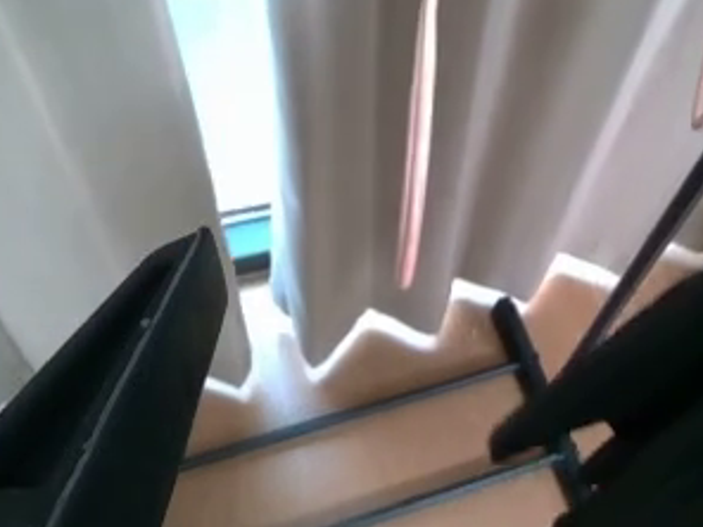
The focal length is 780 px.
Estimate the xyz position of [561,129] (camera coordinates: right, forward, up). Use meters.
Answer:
(0.258, 0.931, 0.165)

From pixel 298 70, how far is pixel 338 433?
0.699 meters

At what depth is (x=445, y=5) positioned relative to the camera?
2.301 ft

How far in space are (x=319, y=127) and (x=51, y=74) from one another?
0.772ft

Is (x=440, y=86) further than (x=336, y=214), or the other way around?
(x=336, y=214)

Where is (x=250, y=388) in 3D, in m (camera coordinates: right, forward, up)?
(-0.156, 1.272, -0.199)

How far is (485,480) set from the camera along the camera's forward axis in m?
1.183

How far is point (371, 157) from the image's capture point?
93.2 cm

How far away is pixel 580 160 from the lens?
3.156 ft

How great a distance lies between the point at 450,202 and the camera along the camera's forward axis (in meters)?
0.943

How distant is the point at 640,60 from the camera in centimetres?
81.1

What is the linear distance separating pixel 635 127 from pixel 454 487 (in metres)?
0.600

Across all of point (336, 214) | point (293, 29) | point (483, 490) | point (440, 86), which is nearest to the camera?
point (293, 29)

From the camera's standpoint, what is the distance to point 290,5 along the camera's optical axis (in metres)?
0.630

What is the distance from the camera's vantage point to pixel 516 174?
1.036 meters

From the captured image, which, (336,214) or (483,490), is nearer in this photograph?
(336,214)

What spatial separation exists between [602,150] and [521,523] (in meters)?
0.580

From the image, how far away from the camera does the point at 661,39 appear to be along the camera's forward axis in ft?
2.620

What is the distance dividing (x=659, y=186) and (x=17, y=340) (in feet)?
2.898

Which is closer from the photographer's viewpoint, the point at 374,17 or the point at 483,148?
the point at 374,17

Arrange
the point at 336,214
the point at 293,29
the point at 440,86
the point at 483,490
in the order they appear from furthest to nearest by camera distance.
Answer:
1. the point at 483,490
2. the point at 336,214
3. the point at 440,86
4. the point at 293,29

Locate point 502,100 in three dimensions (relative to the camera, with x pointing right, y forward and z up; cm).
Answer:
(18.3, 92.9, 19.7)

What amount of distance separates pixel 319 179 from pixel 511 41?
0.847ft
